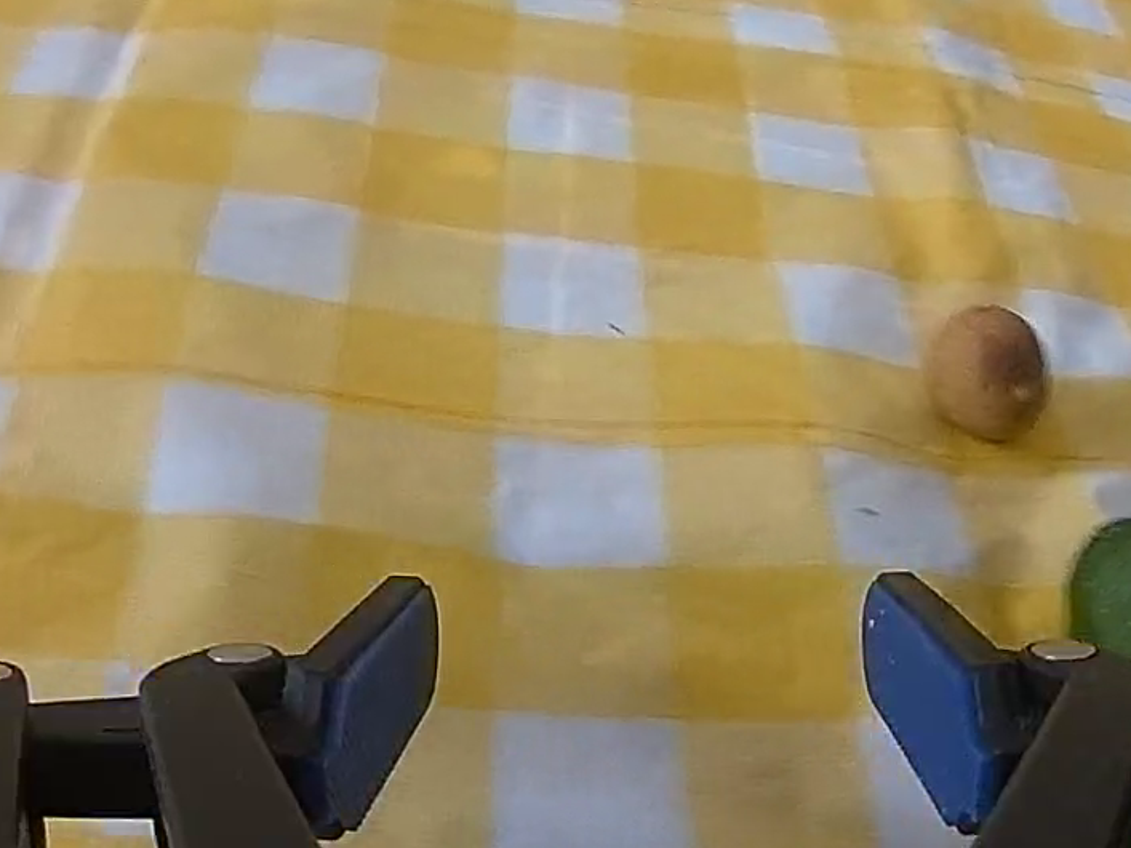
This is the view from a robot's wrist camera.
Q1. If the kiwi were slid sideways to the farther side edge of the photo, which edge would it reach, left or right?
[A] left [B] right
A1. A

Q2. For the kiwi to come late in a sideways sweep across the picture, which side should the sweep start on, right or left?
[A] right [B] left
A2. B

